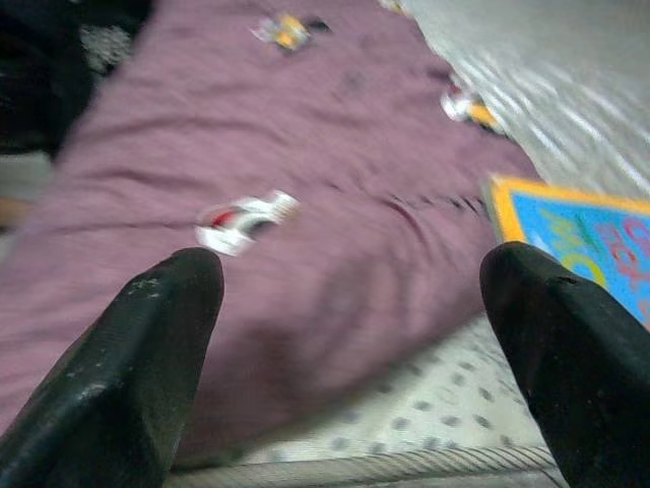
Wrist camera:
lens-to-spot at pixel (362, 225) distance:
222 millimeters
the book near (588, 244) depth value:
298 millimeters
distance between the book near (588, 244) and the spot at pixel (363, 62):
393 millimeters
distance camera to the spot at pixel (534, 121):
536 millimeters
